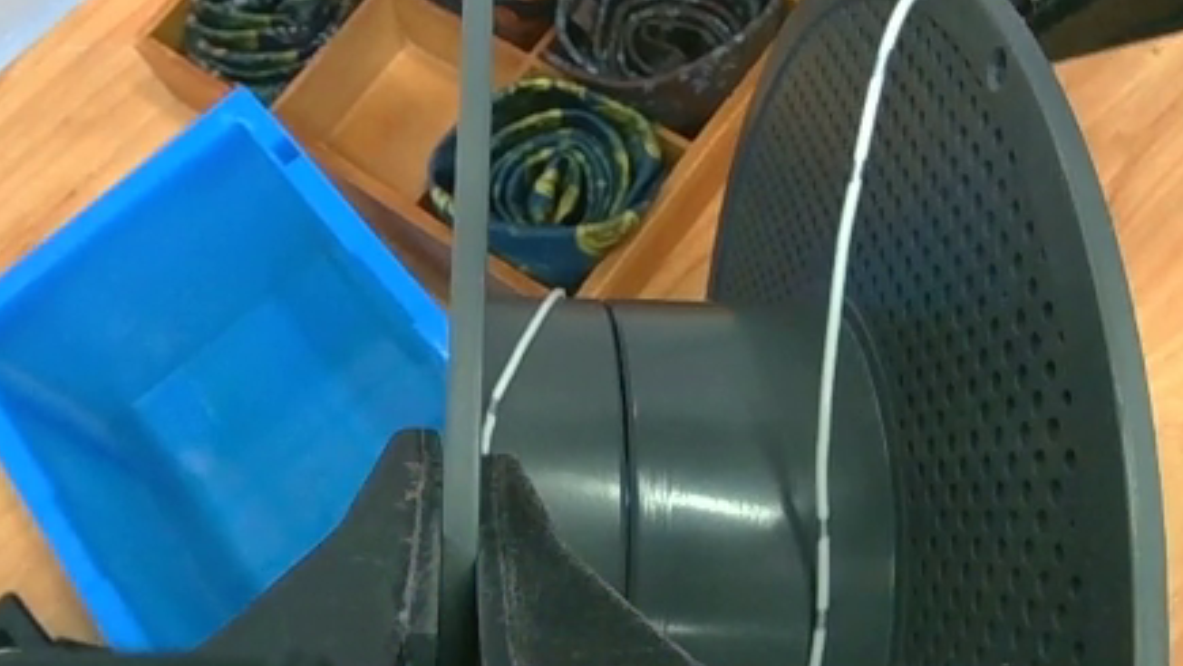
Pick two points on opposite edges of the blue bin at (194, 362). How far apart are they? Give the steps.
Physical size ≈ 14.9 cm
Edge pixels: (32, 513), (378, 241)
Apparent size = √((378 - 32)² + (513 - 241)²) = 440 px
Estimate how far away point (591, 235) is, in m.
0.444
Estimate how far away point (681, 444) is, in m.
0.170
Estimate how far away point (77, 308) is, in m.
0.461
